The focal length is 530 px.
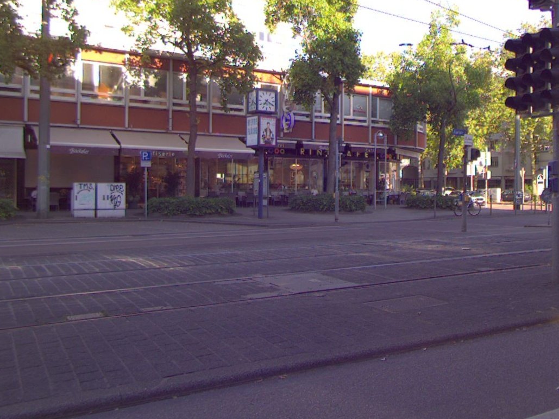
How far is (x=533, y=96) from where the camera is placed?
7.01 meters

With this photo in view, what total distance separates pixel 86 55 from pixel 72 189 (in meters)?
7.68

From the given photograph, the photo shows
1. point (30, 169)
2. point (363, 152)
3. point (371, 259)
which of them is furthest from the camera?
point (363, 152)

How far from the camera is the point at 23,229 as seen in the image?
17546 mm

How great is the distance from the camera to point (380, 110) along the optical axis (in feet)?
118

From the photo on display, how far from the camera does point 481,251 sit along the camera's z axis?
34.7 feet

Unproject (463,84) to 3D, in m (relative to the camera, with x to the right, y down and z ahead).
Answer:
(10.94, -7.09, 30.62)

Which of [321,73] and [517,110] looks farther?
[321,73]

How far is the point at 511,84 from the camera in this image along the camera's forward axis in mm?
7404

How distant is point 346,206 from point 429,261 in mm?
18610

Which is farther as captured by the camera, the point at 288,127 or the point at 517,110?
the point at 288,127

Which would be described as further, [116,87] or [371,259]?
[116,87]

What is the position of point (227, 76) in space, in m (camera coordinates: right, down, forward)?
(-2.63, -6.62, 27.69)

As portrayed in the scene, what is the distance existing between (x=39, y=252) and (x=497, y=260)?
28.2 feet

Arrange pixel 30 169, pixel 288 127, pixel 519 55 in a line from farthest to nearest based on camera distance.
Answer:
pixel 288 127, pixel 30 169, pixel 519 55

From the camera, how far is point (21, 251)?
10954 mm

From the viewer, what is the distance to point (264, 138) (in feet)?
75.3

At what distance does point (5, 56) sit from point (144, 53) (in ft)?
20.9

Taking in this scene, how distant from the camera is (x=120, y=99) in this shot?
27628mm

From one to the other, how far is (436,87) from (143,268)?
26.9m

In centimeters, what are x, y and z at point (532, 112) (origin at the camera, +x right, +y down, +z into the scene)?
(364, -134, 739)

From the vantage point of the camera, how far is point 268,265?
29.1 ft

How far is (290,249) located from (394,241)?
2.79m
